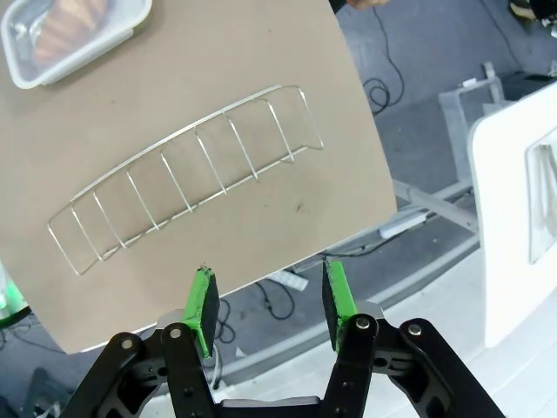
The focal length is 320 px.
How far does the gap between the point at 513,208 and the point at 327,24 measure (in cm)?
57.1

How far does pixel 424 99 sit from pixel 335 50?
1448mm

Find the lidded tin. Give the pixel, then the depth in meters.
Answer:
(70, 35), 0.306 meters

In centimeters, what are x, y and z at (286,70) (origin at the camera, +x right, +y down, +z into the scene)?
(0.6, -18.4, 37.7)

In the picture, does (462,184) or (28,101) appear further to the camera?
(462,184)

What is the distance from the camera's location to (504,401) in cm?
93.7

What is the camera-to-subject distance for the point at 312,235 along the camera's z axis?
441 millimetres

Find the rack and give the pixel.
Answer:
(187, 187)

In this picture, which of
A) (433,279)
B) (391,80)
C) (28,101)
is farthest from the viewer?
(433,279)

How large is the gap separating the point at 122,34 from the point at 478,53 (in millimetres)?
2073

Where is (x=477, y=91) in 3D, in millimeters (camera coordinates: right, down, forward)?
(1224, -772, 1611)

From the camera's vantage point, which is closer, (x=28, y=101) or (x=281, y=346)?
(x=28, y=101)

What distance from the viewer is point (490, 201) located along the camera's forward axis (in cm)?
56.3

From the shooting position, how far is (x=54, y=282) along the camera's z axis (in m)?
0.385

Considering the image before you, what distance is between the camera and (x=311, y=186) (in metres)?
0.422

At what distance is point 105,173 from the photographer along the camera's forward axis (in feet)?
1.204

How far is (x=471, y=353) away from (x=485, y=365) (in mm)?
107

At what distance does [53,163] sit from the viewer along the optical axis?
1.138 feet

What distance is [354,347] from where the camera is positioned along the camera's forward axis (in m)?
0.090
